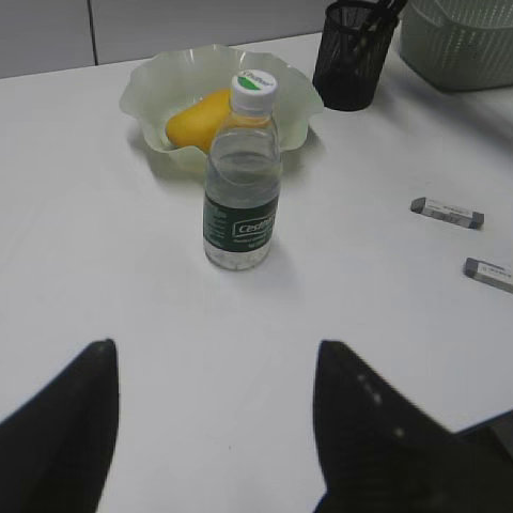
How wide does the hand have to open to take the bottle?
approximately 0.055 m
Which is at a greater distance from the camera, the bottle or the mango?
the mango
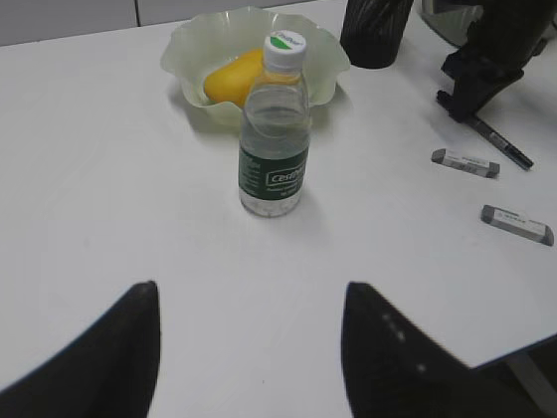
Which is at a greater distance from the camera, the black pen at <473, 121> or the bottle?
the black pen
